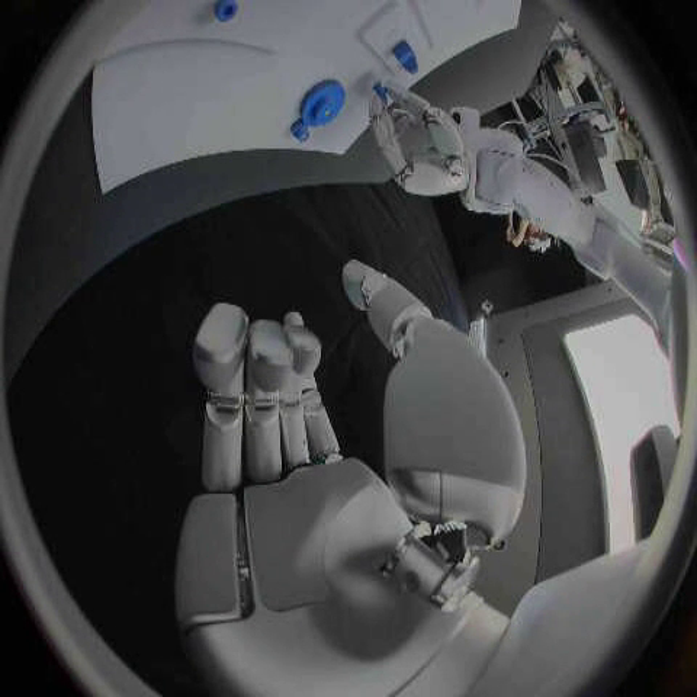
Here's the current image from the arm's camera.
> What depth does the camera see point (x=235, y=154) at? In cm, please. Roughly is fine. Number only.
18
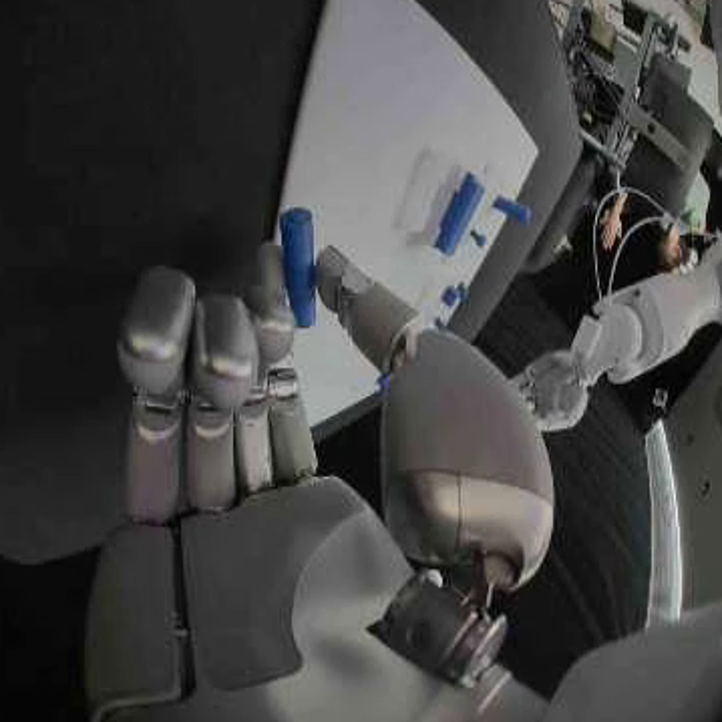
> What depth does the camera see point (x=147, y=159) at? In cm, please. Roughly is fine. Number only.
8
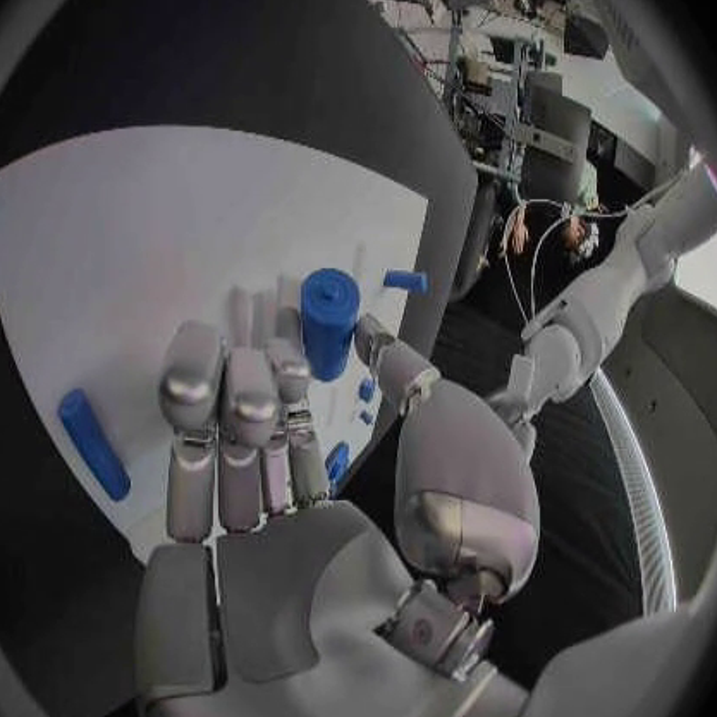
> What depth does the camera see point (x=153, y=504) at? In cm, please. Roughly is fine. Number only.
10
